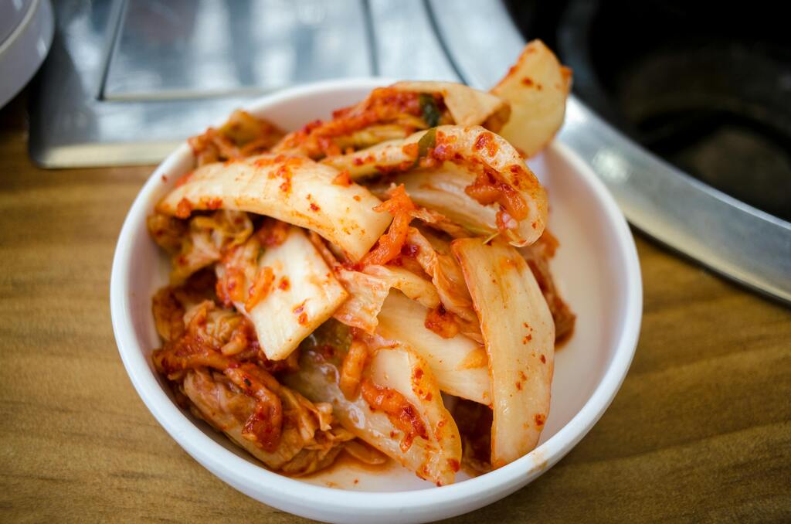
- Please estimate how far the bowl rim at x=343, y=497 lies from the food in bowl at x=369, y=280.
[A] 9 centimetres [B] 5 centimetres [C] 18 centimetres
- B
- i need the depth for the cabbage stem piece at x=285, y=198
[A] 7 centimetres [B] 36 centimetres [C] 12 centimetres [D] 21 centimetres
- D
- Which is closer: the bowl rim at x=343, y=497, the spot at x=351, y=129?
[A] the bowl rim at x=343, y=497 [B] the spot at x=351, y=129
- A
- Calculate the distance from the spot at x=351, y=129 to the cabbage stem piece at x=285, y=198.
[A] 6 centimetres [B] 13 centimetres [C] 25 centimetres [D] 3 centimetres
- D
- Camera distance of the spot at x=429, y=366?
[A] 33 centimetres [B] 20 centimetres [C] 12 centimetres [D] 54 centimetres
- B
- How far back from the lens is the spot at x=239, y=320?
[A] 42 centimetres [B] 21 centimetres
- B
